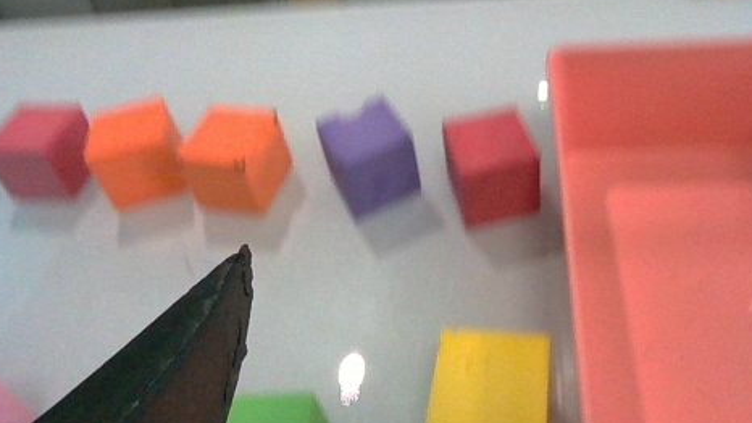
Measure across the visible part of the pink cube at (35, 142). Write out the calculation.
True span ≈ 8.2 cm
Edges: (35, 104), (35, 197)
Span in pixels = 197 − 104 = 93 px
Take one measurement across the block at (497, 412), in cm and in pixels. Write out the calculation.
True span ≈ 5.9 cm
Edges: (429, 410), (548, 414)
Span in pixels = √((548 − 429)² + (414 − 410)²) = 119 px
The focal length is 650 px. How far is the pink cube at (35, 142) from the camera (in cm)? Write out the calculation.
Depth = focal length × true span / span in pixels = 650 × 8.2 / 93 = 57.3 cm
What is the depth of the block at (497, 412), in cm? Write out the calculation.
Depth = focal length × true span / span in pixels = 650 × 5.9 / 119 = 32.2 cm
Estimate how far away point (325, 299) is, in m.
0.46
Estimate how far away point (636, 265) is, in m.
0.45
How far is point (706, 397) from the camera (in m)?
0.37
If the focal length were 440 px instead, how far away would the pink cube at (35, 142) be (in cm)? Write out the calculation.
Depth = focal length × true span / span in pixels = 440 × 8.2 / 93 = 38.8 cm
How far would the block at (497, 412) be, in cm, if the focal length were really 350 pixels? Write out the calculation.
Depth = focal length × true span / span in pixels = 350 × 5.9 / 119 = 17.4 cm
